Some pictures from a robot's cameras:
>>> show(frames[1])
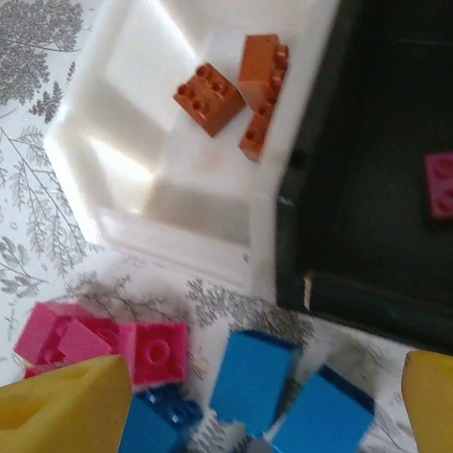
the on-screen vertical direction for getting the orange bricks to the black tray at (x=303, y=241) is down
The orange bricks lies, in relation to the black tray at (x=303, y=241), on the left side of it in the image.
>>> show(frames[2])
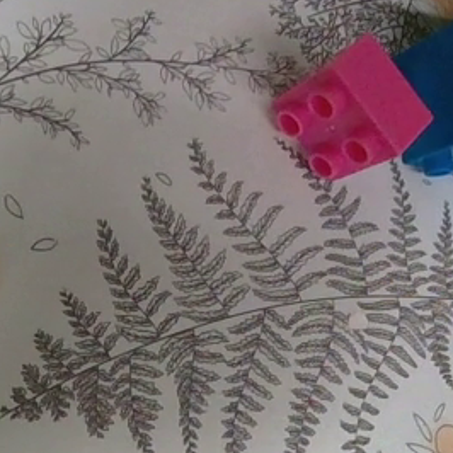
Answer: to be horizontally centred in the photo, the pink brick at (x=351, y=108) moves left.
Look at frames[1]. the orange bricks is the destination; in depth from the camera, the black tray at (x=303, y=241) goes farther
